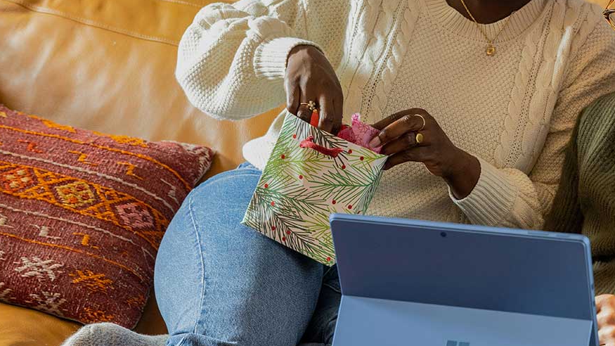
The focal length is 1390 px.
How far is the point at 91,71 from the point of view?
97.3 inches

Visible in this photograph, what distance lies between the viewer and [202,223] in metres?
2.03

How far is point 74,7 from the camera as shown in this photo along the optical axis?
8.30 ft

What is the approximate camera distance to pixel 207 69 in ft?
6.85

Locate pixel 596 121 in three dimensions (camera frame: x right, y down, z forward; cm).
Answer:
(39, -7, 187)

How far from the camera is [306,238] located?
6.26ft

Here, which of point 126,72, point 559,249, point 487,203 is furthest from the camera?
point 126,72

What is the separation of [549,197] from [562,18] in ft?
0.88

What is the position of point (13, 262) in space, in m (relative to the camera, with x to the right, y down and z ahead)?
(-0.44, 0.13, 2.18)

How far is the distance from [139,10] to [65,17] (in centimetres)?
15

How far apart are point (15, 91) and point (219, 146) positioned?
43 centimetres

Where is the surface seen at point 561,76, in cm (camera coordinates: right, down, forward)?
(36, -14, 197)

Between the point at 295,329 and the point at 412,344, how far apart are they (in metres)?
0.41

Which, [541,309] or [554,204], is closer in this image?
[541,309]

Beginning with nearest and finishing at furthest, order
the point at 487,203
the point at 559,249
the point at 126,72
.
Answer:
the point at 559,249 < the point at 487,203 < the point at 126,72

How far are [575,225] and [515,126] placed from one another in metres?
0.18

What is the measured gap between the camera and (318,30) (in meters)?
2.10

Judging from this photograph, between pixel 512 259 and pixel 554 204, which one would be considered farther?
pixel 554 204

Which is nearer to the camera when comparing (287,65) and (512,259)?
(512,259)

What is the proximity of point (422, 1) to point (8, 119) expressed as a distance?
768mm

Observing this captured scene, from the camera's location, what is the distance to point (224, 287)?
188cm

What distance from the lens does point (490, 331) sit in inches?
58.6

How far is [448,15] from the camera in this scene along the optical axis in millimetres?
2036
